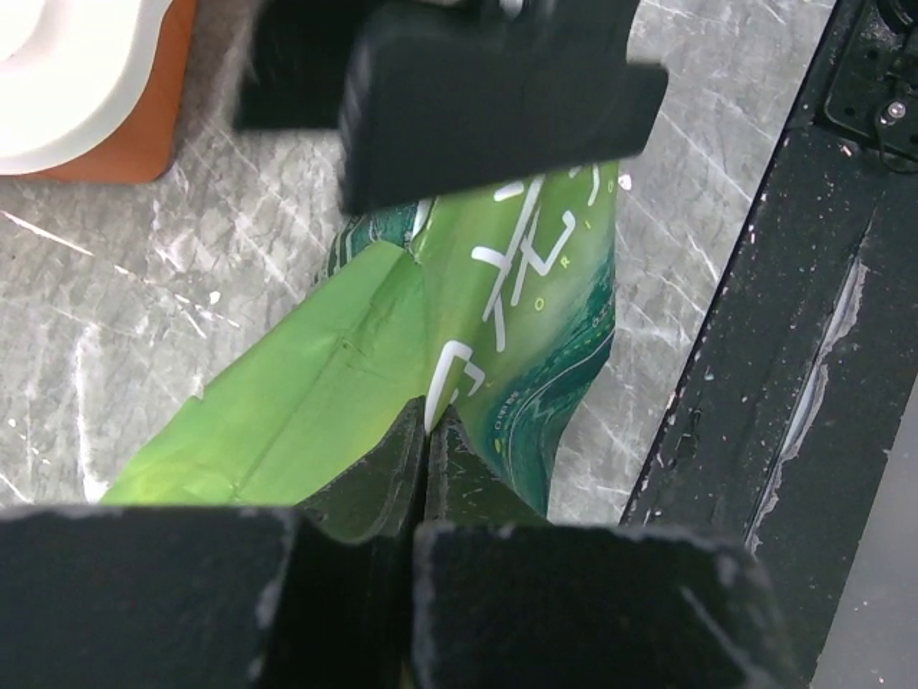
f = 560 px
Compute the lateral displacement of the green bag at x=359, y=373 from the center of the fingertips. Report lengths in cm. Answer in a sentence.
It comes to 2.5 centimeters to the left.

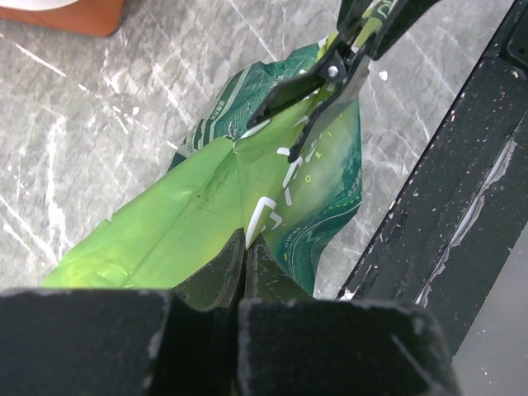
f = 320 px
Compute the lateral displacement of the scissors at x=318, y=82 from the center of the fingertips. Report lengths in cm. Answer in a sentence.
It comes to 2.9 centimeters to the right.

